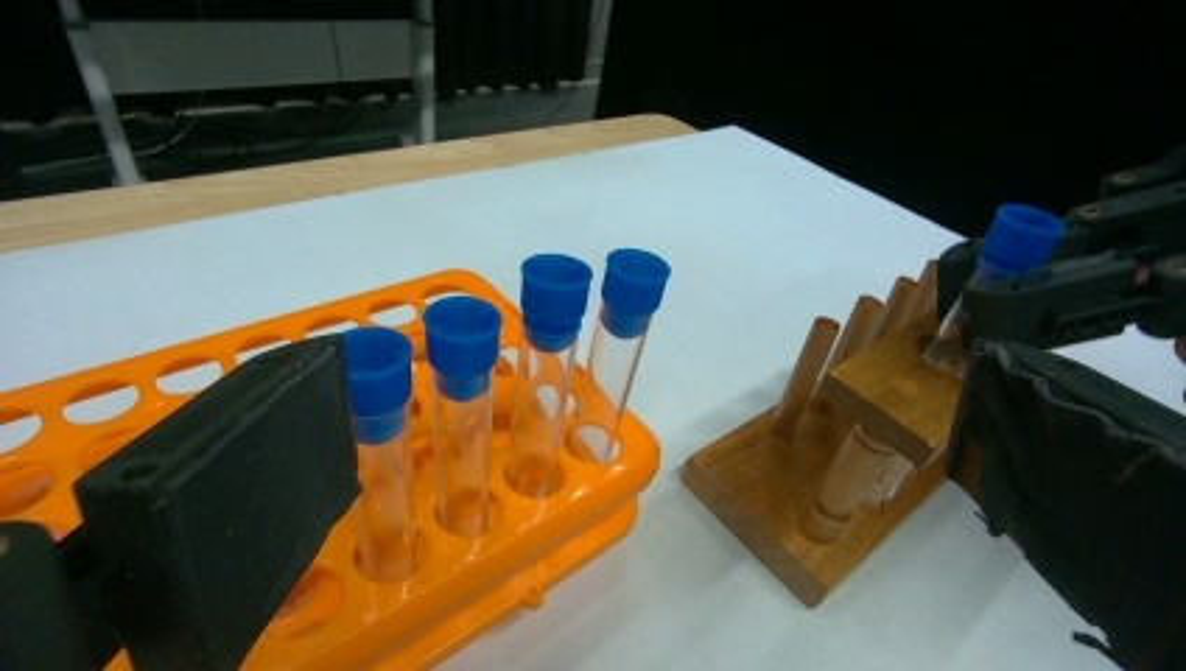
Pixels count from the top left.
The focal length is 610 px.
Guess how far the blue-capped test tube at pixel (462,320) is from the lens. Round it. Approximately 5 in.
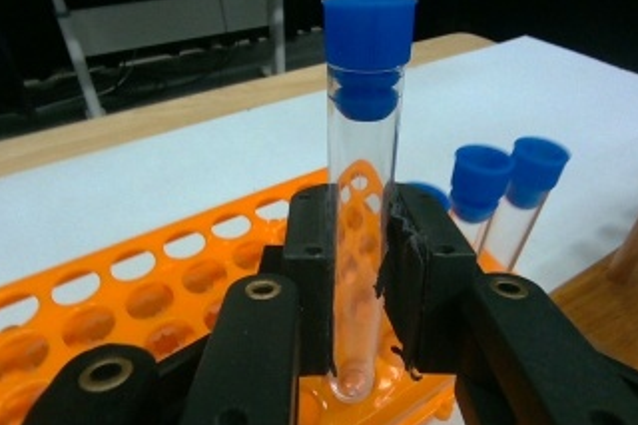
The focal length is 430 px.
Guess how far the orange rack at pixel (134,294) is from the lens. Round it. Approximately 7 in.
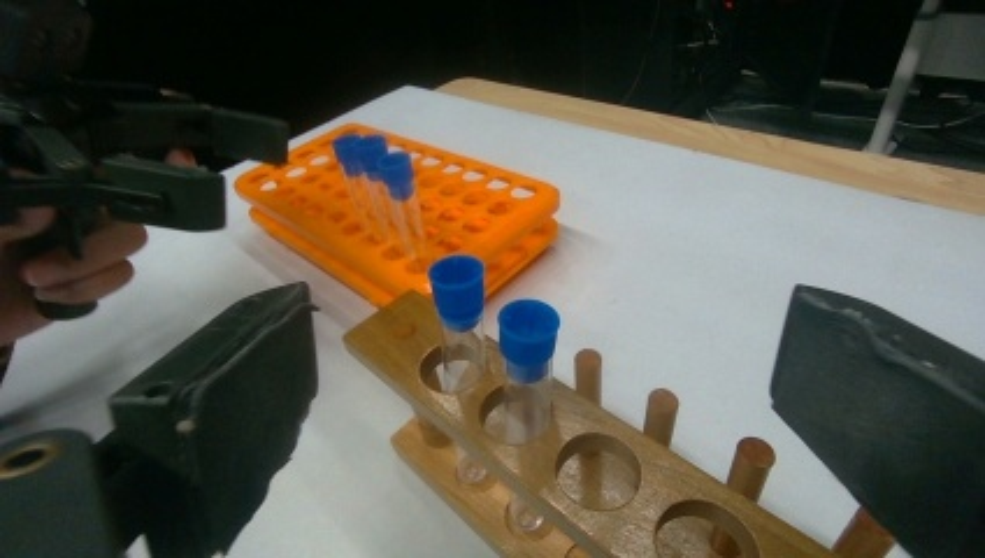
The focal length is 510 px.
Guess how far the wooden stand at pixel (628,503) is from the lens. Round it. Approximately 5 in.
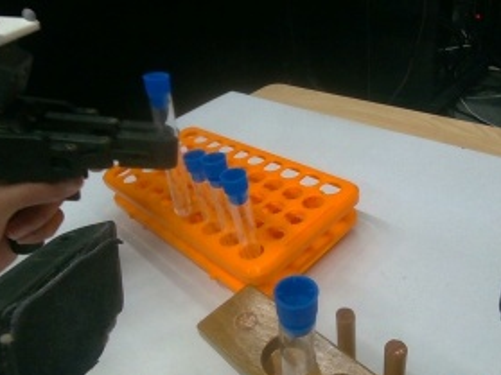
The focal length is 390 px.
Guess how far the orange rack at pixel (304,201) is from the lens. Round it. Approximately 12 in.
